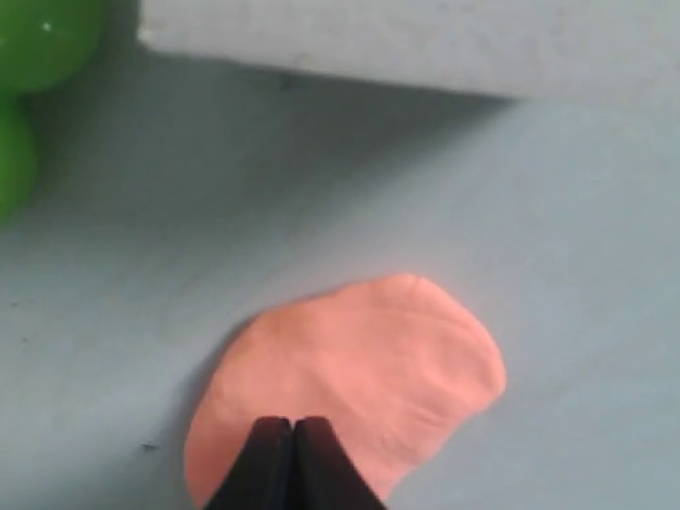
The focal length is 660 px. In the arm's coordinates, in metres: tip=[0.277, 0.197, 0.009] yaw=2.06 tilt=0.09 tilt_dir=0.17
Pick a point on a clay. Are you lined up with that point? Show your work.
Clay: pixel (386, 356)
Where the gripper would land: (296, 418)
Gap right in the picture ≈ 0.017 m
Gap up in the picture ≈ 0.016 m
Picture right, in the arm's axes = (cos(yaw), sin(yaw)) = (cos(2.06), sin(2.06)) = (-0.470, 0.883)
Picture up, in the arm's axes = (-sin(yaw), cos(yaw)) = (-0.883, -0.470)
Move = gap right × picture right + gap up × picture up = 0.017 × (-0.470, 0.883) + 0.016 × (-0.883, -0.470) = (-0.022, 0.007) m
Target = tip + move = (0.277, 0.197) + (-0.022, 0.007) = (0.255, 0.204) m
Distance to move = √((-0.022)² + 0.007²) = 0.023 m
Lined up (within 0.02 m)? 0.023 ≥ 0.02, so no
